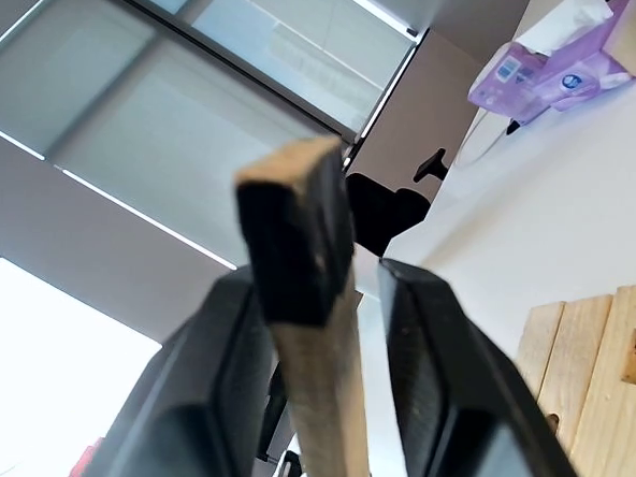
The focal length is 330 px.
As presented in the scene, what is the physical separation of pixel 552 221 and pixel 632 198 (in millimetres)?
85

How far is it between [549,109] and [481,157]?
0.158 m

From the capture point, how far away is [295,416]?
0.071 metres

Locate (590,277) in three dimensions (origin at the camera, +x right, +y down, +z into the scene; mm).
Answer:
(239, 35, 282)

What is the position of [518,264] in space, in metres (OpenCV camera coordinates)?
(0.236, 0.031, 0.381)

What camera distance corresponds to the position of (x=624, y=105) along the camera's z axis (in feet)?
1.218

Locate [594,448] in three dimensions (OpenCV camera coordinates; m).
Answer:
(0.163, 0.124, 0.182)

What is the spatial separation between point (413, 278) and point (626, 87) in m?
0.498

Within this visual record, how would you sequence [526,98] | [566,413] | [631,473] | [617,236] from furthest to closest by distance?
[526,98] → [617,236] → [566,413] → [631,473]

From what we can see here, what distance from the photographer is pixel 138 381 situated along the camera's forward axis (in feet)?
0.196

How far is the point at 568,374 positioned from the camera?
22.6 cm

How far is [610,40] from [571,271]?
0.279 meters

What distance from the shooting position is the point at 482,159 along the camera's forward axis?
0.672m

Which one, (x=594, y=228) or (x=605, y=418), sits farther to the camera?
(x=594, y=228)

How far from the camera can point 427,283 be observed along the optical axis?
2.96 inches

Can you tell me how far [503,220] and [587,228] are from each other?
150 mm

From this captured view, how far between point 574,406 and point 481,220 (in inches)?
14.09

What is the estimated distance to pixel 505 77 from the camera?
1.730ft

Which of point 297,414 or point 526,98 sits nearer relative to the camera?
point 297,414

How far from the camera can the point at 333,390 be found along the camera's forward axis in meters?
0.067

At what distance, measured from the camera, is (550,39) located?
1.473ft

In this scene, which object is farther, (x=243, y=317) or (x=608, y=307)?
(x=608, y=307)

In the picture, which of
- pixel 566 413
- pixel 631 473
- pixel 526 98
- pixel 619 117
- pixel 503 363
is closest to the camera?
pixel 503 363
